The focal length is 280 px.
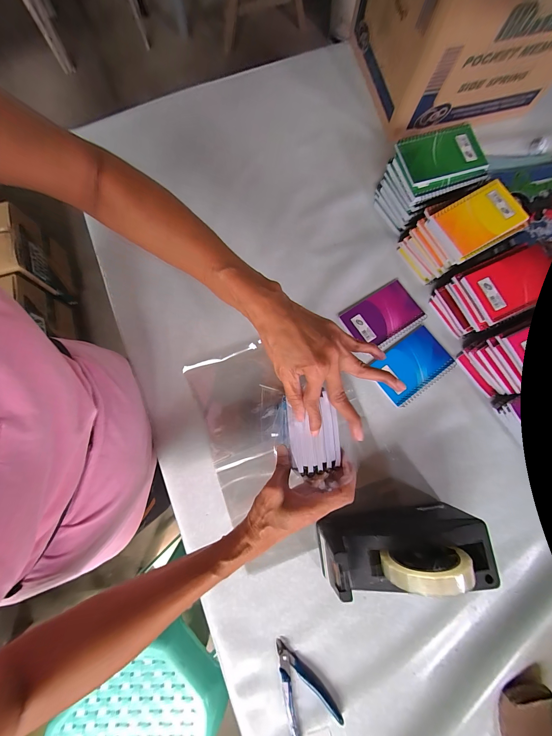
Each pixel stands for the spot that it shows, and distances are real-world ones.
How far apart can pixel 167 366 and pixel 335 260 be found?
351mm

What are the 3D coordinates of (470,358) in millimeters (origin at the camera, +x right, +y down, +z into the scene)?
(333, -16, 481)

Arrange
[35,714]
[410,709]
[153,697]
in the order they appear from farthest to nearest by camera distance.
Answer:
[153,697]
[410,709]
[35,714]

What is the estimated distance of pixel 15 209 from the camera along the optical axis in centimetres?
101.0

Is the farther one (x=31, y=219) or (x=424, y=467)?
(x=31, y=219)

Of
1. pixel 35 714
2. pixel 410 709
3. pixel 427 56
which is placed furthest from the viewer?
pixel 427 56

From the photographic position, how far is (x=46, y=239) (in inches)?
44.21

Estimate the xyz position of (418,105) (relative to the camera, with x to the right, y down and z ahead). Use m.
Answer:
(0.258, -0.477, 0.510)

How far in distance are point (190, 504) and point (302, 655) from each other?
0.26 metres

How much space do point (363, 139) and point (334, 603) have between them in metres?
0.84

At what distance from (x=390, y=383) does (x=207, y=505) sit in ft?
1.07

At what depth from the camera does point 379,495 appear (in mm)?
449

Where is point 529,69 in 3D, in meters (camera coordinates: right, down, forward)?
(0.461, -0.543, 0.511)

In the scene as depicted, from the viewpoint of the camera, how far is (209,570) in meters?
0.28

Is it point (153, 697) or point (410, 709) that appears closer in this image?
point (410, 709)

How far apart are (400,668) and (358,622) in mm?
81

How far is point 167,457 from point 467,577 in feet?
1.36

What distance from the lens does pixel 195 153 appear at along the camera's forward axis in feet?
2.16

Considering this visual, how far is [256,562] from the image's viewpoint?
418mm

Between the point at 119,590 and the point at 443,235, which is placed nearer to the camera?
the point at 119,590

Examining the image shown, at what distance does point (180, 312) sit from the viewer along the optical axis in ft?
1.60

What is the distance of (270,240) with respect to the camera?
52.3 centimetres

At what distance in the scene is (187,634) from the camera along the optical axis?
0.63m
